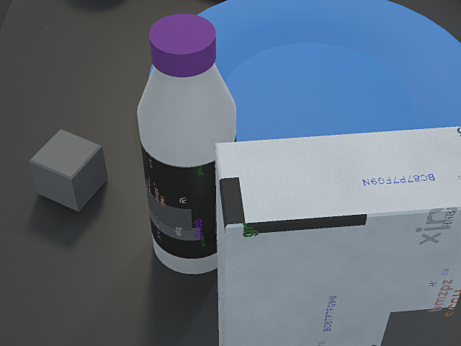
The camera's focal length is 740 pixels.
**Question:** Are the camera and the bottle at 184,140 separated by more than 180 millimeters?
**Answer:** yes

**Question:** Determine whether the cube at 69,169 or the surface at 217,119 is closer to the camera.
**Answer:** surface at 217,119

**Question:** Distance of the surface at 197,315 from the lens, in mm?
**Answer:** 410

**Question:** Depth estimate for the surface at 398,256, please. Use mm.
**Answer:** 259

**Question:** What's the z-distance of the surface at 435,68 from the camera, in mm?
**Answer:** 535

